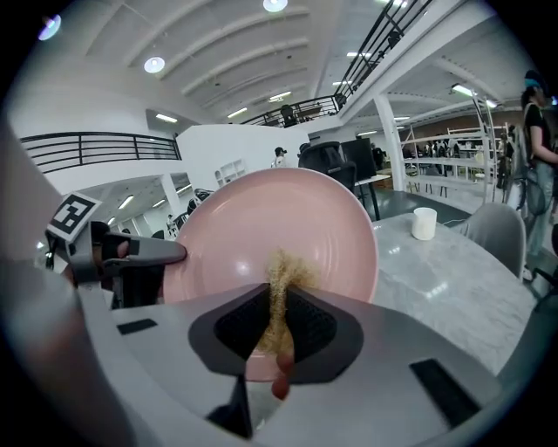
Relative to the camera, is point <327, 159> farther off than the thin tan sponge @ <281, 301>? Yep.
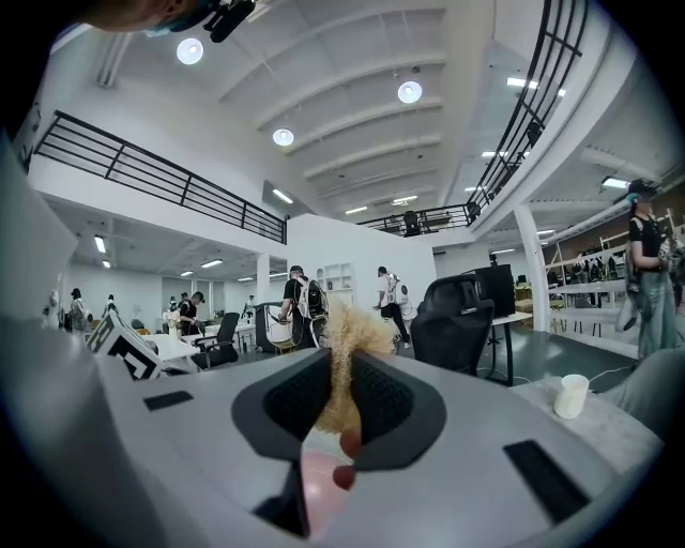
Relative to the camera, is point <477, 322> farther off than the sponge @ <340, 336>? Yep.
